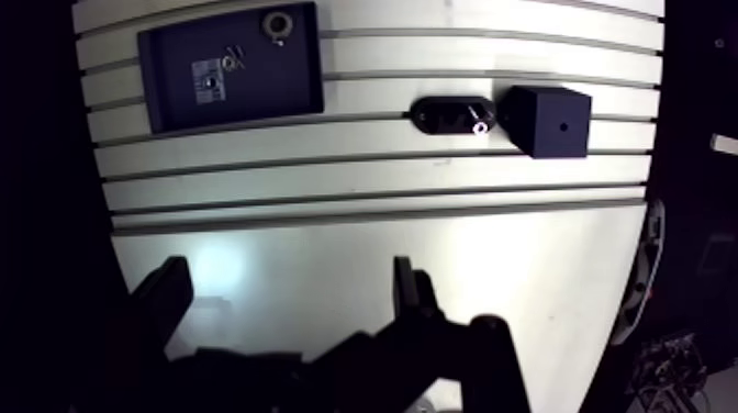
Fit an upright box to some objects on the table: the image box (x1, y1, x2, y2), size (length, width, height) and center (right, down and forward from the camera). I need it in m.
1. dark blue box: [497, 86, 591, 158]; [0.091, 0.078, 0.071]; [0.207, -0.106, 0.464] m

